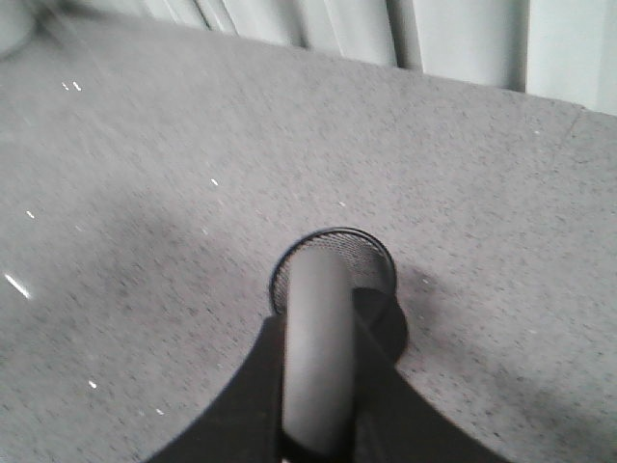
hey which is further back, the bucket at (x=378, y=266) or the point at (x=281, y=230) point at (x=281, y=230)
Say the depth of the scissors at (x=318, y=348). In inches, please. 3.0
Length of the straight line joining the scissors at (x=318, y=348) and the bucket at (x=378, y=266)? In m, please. 0.260
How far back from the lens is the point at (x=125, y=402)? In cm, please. 41.7
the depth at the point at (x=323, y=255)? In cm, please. 8.9
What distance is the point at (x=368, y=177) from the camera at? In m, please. 0.484
